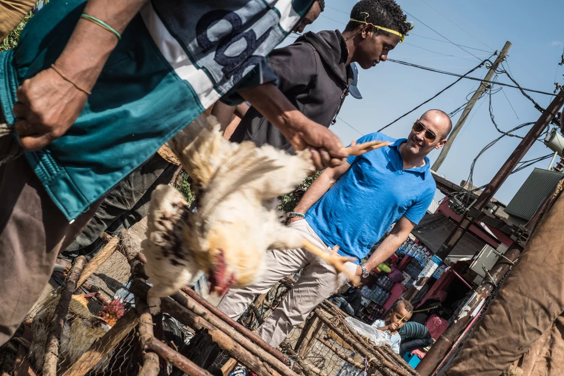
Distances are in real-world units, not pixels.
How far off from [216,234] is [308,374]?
4.55 feet

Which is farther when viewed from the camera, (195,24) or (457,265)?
(457,265)

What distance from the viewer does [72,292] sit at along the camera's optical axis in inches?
81.3

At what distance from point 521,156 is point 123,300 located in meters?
9.26

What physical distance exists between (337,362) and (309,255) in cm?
136

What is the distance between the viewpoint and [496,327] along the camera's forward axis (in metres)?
2.20

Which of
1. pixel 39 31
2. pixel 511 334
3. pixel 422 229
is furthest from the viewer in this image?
pixel 422 229

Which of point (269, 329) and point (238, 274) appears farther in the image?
point (269, 329)

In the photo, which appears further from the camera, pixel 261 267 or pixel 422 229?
pixel 422 229

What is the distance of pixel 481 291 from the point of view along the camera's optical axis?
616cm

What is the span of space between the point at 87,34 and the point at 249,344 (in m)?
1.24

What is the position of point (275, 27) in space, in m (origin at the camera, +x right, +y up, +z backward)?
(-0.02, 0.52, -1.40)

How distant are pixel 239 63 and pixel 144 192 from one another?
174 centimetres

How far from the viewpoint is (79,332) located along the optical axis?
2.21 meters

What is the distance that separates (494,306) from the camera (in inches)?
88.8

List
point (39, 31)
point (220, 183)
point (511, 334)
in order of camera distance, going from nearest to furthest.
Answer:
1. point (39, 31)
2. point (220, 183)
3. point (511, 334)

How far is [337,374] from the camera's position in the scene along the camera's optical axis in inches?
126

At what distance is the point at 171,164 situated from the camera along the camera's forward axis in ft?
9.78

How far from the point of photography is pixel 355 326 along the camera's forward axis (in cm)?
422

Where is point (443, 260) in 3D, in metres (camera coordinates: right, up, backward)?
(3.99, -1.79, -10.73)

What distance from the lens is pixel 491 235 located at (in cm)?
1210

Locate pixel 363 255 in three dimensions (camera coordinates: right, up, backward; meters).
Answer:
(0.62, -0.52, -3.30)

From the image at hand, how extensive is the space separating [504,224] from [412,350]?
19.0 ft
